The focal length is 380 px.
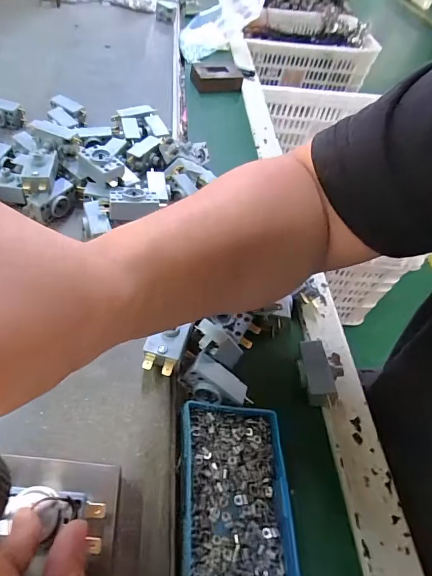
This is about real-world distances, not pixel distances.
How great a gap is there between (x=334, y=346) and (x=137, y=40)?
2.132ft

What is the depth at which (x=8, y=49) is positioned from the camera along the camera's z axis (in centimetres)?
54.3

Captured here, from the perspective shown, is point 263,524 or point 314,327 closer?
point 263,524

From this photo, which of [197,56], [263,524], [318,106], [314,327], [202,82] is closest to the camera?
[263,524]

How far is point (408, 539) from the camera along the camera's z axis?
0.291 metres

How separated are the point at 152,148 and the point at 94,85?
0.702ft

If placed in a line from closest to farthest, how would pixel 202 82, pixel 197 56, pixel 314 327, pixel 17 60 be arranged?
pixel 314 327 → pixel 17 60 → pixel 202 82 → pixel 197 56

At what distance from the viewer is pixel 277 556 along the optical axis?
0.859 feet

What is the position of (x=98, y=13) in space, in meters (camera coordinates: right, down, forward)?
(-0.244, -0.563, 0.714)

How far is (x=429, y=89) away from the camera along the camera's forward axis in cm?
22.5

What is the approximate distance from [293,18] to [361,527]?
5.452 ft

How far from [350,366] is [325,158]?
0.202 m

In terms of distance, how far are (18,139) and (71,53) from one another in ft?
0.955

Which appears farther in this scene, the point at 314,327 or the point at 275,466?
the point at 314,327

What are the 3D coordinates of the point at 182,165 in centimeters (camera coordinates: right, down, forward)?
(-4.1, -13.6, 41.1)

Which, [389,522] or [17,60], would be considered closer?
[389,522]

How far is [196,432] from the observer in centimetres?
28.8

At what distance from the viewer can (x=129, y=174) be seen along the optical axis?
1.237 feet

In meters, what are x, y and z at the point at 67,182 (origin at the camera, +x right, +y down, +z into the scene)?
(-0.155, -0.110, 0.363)

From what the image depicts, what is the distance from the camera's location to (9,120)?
0.431m

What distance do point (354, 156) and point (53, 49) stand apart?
0.573 metres

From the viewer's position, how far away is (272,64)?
4.131ft

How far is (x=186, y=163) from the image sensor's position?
0.423 meters
